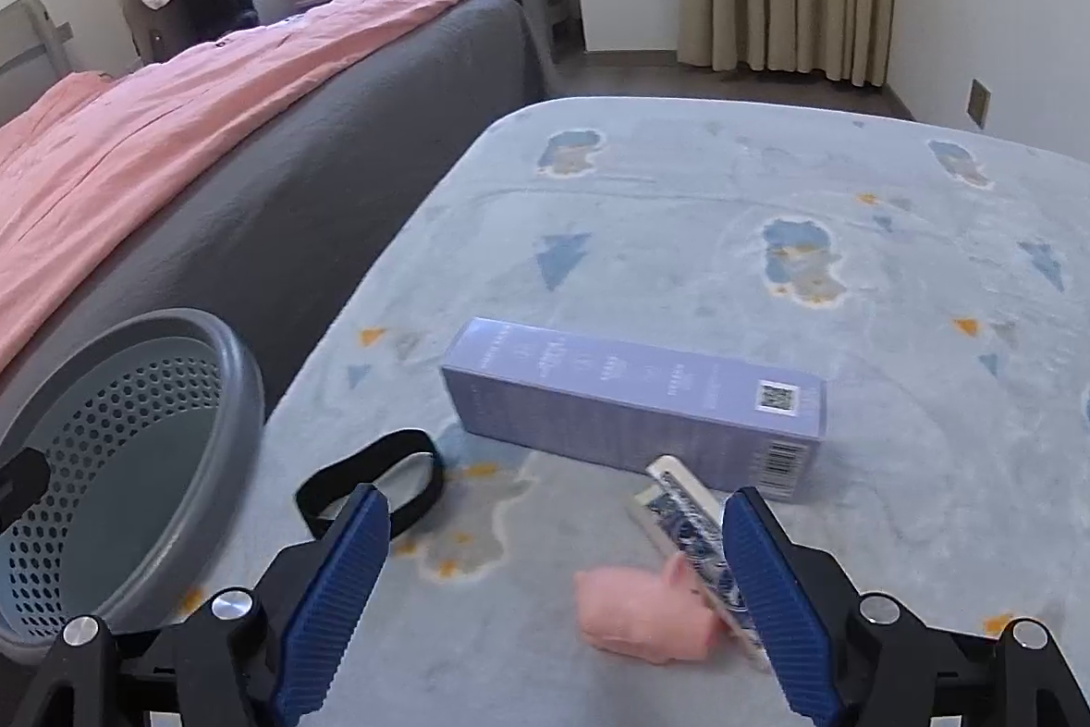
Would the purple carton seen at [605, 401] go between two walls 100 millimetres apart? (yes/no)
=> Yes.
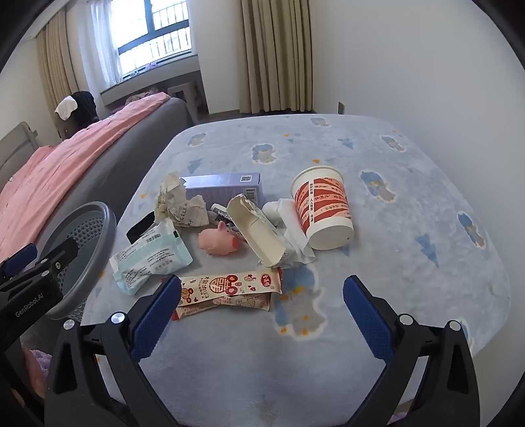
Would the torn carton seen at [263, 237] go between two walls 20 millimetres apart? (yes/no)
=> No.
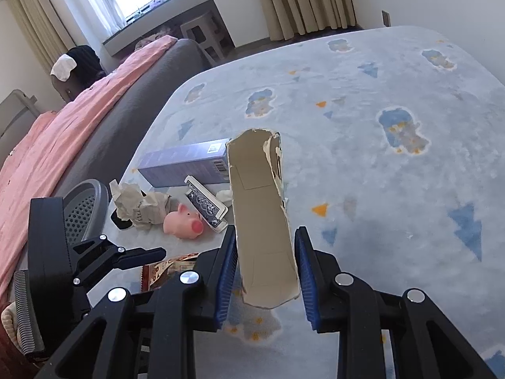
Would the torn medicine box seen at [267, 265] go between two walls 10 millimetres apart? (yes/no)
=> No.
